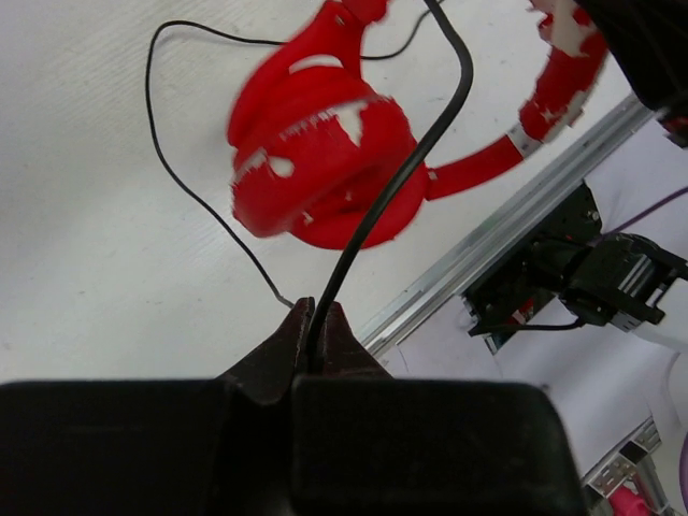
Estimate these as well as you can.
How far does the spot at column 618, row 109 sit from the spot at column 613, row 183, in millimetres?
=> 90 millimetres
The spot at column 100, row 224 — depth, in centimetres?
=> 32.1 centimetres
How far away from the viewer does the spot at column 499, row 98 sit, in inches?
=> 16.7 inches
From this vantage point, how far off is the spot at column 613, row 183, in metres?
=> 0.520 metres
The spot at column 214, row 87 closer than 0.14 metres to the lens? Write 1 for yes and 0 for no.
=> 0
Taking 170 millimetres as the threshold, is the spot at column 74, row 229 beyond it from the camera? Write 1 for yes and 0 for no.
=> 1
